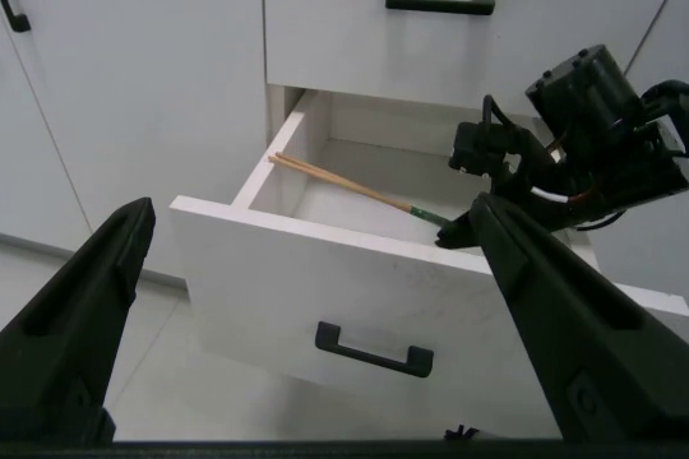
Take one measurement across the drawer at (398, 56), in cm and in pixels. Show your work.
True size ≈ 37.2 cm
Edge pixels: (267, 56), (632, 56)
Size in pixels = 632 - 267 = 365 px
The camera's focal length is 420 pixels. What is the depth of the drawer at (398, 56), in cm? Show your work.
Depth = focal length × true size / size in pixels = 420 × 37.2 / 365 = 42.8 cm
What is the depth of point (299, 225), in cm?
33.0
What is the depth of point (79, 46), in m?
0.565
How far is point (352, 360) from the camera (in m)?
0.398
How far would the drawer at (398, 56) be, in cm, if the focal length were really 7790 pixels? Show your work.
Depth = focal length × true size / size in pixels = 7790 × 37.2 / 365 = 793.9 cm
